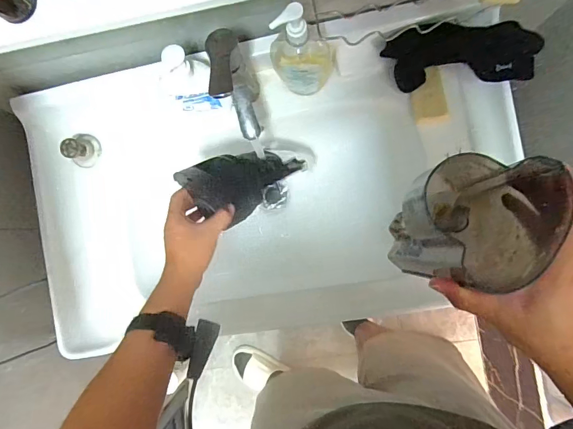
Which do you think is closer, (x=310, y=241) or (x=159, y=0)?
(x=159, y=0)

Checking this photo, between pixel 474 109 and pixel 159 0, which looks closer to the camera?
pixel 159 0

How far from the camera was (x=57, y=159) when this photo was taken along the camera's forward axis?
0.70 m

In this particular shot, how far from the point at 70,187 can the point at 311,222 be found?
0.47 m

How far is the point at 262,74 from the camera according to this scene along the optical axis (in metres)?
0.69

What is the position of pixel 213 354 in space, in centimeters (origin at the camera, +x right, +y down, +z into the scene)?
(-27.2, 51.9, 145.7)

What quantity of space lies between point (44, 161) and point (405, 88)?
2.106 feet

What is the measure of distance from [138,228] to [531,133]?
0.83 m

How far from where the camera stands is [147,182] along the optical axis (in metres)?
0.76

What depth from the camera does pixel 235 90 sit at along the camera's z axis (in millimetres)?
567

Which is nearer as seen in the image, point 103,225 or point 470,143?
point 470,143

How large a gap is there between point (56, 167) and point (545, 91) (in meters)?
0.95

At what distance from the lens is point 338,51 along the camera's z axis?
667 mm

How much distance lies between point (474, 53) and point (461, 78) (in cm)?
3.9

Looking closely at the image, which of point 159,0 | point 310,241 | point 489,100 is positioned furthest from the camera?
point 310,241

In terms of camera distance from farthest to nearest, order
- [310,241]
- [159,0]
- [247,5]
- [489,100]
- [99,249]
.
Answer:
[310,241]
[99,249]
[489,100]
[247,5]
[159,0]

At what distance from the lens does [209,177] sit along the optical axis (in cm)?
59.4

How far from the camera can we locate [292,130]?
750mm

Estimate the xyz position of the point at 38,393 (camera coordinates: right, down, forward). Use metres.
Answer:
(-0.479, 0.346, 0.742)

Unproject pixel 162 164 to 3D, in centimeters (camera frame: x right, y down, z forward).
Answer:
(-24.4, -9.9, 76.7)

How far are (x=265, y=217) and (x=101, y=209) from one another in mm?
319

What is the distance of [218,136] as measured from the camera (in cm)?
79.3

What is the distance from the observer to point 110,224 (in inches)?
28.87
